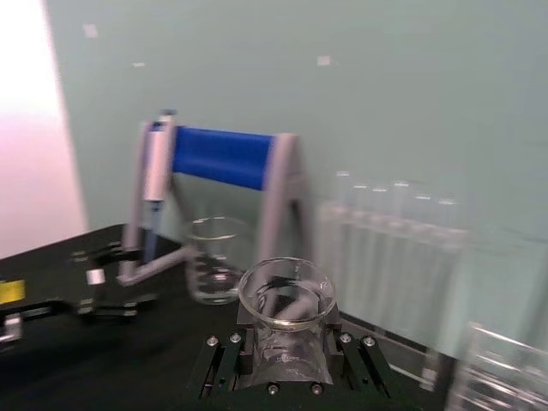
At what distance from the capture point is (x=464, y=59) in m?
0.340

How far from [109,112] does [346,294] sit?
0.663 meters

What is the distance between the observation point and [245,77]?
0.515 meters

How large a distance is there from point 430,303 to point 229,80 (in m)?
0.435

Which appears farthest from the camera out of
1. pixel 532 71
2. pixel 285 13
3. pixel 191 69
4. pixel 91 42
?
pixel 91 42

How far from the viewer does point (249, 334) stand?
0.140 meters

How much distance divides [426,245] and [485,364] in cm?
14.9

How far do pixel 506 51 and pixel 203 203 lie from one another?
507 millimetres

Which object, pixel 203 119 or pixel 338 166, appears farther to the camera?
pixel 203 119

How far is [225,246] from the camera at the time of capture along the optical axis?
0.499m

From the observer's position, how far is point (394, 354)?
42.4cm

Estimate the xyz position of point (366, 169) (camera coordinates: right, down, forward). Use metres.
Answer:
(0.119, -0.046, 0.436)

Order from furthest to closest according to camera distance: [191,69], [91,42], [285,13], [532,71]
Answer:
[91,42], [191,69], [285,13], [532,71]

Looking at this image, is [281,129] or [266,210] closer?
[266,210]

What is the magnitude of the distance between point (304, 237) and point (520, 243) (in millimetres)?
248

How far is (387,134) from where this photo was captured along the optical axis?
0.408m

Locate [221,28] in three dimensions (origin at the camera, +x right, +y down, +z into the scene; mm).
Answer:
(-81, -274, 519)

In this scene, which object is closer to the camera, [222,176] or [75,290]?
[75,290]

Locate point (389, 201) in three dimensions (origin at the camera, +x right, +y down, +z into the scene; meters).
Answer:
(0.128, -0.005, 0.372)

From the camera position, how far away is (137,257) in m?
0.417

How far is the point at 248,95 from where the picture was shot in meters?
0.522

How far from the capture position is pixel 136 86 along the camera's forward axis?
688 mm

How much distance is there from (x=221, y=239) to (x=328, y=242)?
156 millimetres
